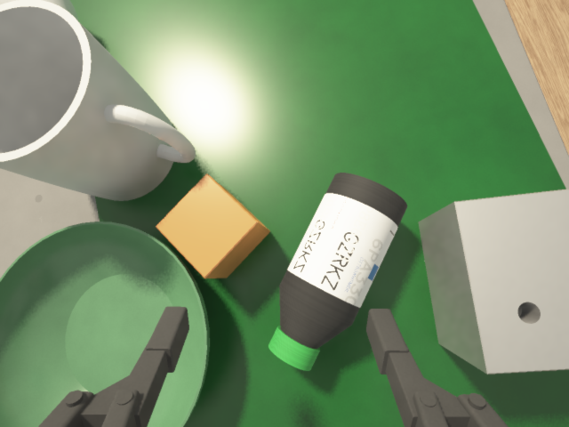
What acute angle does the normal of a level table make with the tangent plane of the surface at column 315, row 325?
~58 degrees

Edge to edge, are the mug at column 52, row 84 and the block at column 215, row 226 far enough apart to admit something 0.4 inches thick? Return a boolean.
true

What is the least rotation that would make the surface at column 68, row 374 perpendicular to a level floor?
~64 degrees

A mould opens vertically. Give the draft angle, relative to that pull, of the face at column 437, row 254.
~0 degrees

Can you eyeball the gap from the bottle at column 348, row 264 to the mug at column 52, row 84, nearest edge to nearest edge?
~3.5 inches

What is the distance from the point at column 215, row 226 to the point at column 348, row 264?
~3.3 inches

